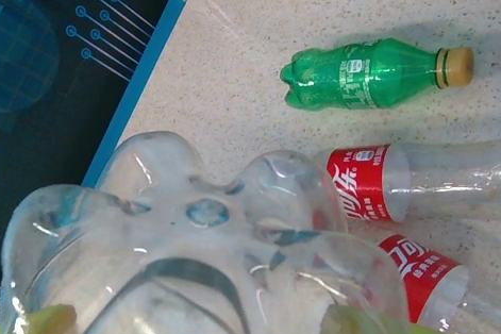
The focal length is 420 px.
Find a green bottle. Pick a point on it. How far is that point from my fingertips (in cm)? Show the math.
Where the fingertips would meet: pixel (202, 329), depth ≈ 9.3 cm
Green bottle: pixel (380, 73), depth ≈ 34.2 cm
Forward = object depth − fingertip depth = 34.2 − 9.3 = 24.9 cm
Right of the fingertips ≈ 15.1 cm
Down from the fingertips ≈ -11.8 cm
Total distance = √(forward² + right² + down²) = √(24.9² + 15.1² + (-11.8)²) = 31.4 cm
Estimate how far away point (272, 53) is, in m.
0.520
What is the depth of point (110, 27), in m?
0.723
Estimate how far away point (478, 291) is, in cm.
28.8
